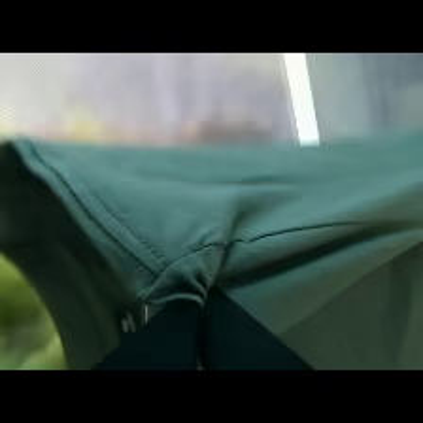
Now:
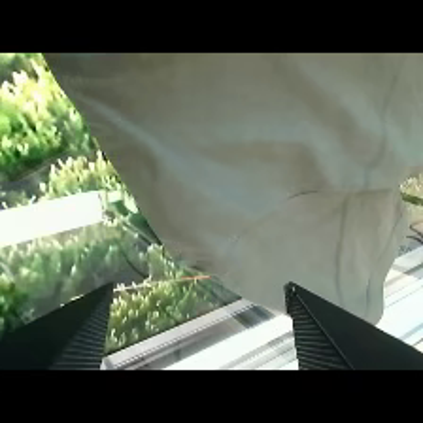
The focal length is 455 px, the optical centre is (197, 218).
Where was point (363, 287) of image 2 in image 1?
out of view
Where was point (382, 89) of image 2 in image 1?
out of view
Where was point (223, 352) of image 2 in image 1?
out of view
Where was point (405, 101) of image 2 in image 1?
out of view
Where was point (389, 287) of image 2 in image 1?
out of view
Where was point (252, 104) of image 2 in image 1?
out of view
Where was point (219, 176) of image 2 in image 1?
out of view
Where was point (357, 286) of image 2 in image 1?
out of view
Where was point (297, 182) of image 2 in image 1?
out of view
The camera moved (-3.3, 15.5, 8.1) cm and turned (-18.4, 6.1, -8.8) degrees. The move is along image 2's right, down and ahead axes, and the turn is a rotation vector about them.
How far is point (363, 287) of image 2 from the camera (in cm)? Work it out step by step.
Match in image 1: out of view, so can't triangulate
Estimated depth ~ 39.5 cm
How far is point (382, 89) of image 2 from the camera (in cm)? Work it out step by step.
Match in image 1: out of view, so can't triangulate
Estimated depth ~ 33.7 cm
